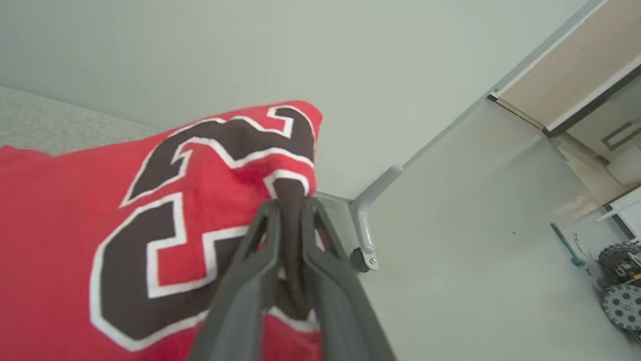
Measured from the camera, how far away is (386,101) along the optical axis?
0.730m

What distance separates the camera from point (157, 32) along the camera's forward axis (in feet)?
1.642

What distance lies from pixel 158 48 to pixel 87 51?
111mm

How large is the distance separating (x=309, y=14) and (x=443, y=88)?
341 mm

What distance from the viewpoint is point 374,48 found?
0.623m

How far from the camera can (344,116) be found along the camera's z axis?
734 millimetres

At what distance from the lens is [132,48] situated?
0.509 meters

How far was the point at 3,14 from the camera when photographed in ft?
1.386

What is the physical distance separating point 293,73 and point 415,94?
0.271m

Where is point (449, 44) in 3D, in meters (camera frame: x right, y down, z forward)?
(0.237, -0.251, 0.656)

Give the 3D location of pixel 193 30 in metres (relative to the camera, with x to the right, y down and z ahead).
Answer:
(-0.197, -0.236, 0.513)

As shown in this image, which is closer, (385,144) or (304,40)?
(304,40)

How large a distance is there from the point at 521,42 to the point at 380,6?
310mm

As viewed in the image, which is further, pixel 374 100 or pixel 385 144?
pixel 385 144

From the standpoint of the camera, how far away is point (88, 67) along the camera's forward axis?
20.28 inches

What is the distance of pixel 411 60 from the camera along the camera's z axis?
662 millimetres

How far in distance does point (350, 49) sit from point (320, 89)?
0.092 metres

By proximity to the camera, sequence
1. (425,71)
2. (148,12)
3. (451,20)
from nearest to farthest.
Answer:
(148,12) < (451,20) < (425,71)

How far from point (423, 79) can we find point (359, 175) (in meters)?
0.298

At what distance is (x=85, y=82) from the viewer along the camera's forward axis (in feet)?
1.705

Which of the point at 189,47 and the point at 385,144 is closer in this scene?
the point at 189,47

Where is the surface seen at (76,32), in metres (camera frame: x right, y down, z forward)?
(-0.365, -0.225, 0.468)

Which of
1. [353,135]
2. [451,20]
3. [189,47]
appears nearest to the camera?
[189,47]
